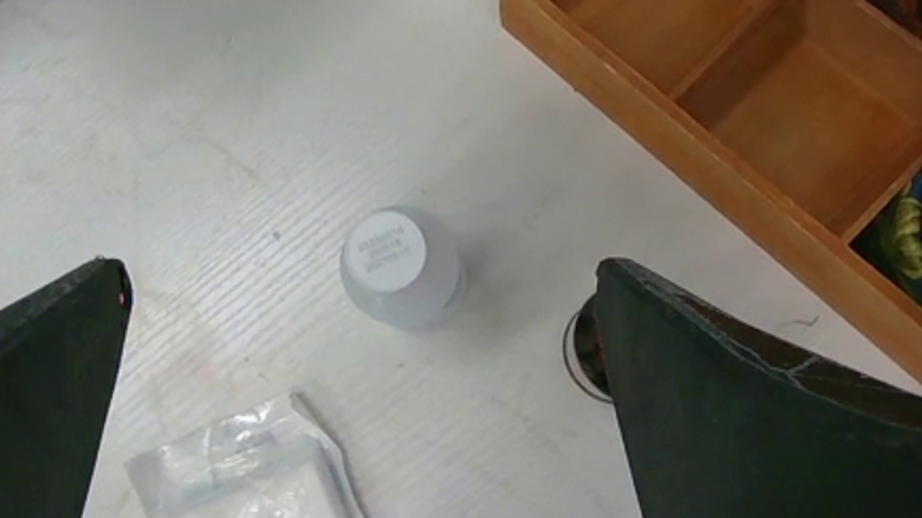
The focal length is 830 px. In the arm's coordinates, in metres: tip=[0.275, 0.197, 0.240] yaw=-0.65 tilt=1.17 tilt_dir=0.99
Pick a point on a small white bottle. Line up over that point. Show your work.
Small white bottle: at (400, 257)
Where the gripper would land: (439, 360)
Gap right in the picture ≈ -0.006 m
Gap up in the picture ≈ 0.028 m
Picture right, in the arm's axes = (cos(yaw), sin(yaw)) = (cos(-0.65), sin(-0.65)) = (0.796, -0.605)
Picture up, in the arm's axes = (-sin(yaw), cos(yaw)) = (0.605, 0.796)
Move = gap right * picture right + gap up * picture up = -0.006 * (0.796, -0.605) + 0.028 * (0.605, 0.796) = (0.012, 0.026) m
Goal = tip + move = (0.275, 0.197) + (0.012, 0.026) = (0.287, 0.223) m
Distance to move = sqrt(0.012^2 + 0.026^2) = 0.029 m
Lined up to begin with (within 0.02 m)? 0.029 >= 0.02, so no
